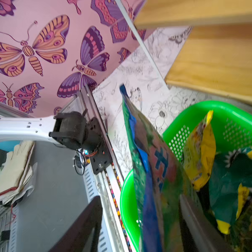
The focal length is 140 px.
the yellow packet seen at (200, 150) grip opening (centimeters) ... 5.2
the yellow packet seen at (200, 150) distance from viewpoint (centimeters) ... 20.5
